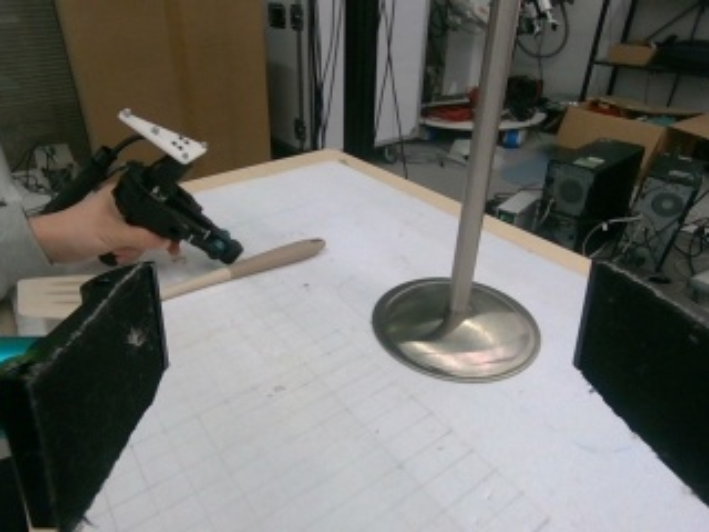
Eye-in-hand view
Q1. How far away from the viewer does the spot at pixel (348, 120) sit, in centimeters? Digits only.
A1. 165.7

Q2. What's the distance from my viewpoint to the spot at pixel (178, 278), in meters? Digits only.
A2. 0.505

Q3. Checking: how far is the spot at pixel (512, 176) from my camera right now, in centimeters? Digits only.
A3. 274.8

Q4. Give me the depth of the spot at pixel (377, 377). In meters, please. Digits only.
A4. 0.387

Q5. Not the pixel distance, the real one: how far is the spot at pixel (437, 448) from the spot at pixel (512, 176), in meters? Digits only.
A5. 2.627

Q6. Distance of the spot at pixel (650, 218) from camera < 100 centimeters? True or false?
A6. false

